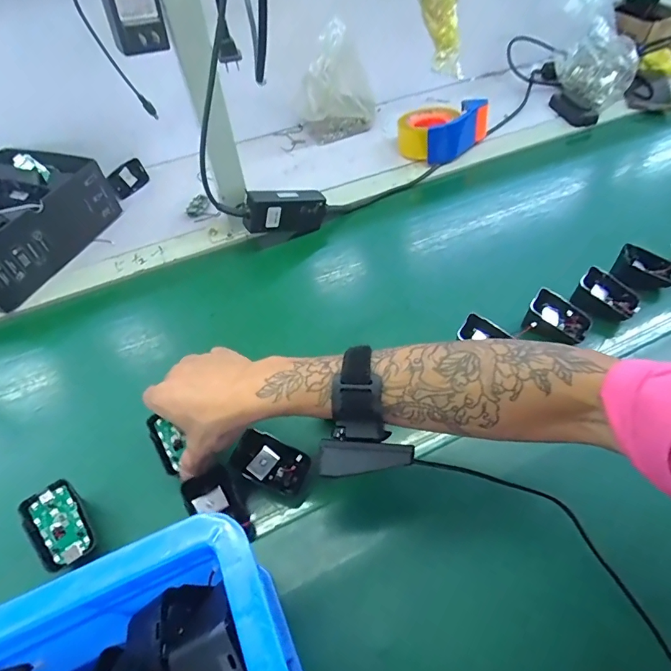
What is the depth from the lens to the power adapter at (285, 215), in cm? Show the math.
Edge pixels: (246, 212), (326, 212)
True size across the view ≈ 11.2 cm
Size in the image = 326 - 246 = 80 px
Focal length ≈ 430 px
Distance from the camera = focal length * true size / size in the image = 430 * 11.2 / 80 = 60.2 cm
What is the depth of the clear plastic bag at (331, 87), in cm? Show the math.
Edge pixels: (330, 20), (367, 130)
True size across the view ≈ 20.1 cm
Size in the image = sqrt((367 - 330)^2 + (130 - 20)^2) = 116 px
Distance from the camera = focal length * true size / size in the image = 430 * 20.1 / 116 = 74.5 cm
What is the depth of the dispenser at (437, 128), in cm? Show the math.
Edge pixels: (397, 140), (488, 124)
True size across the view ≈ 15.8 cm
Size in the image = sqrt((488 - 397)^2 + (140 - 124)^2) = 92 px
Distance from the camera = focal length * true size / size in the image = 430 * 15.8 / 92 = 73.8 cm
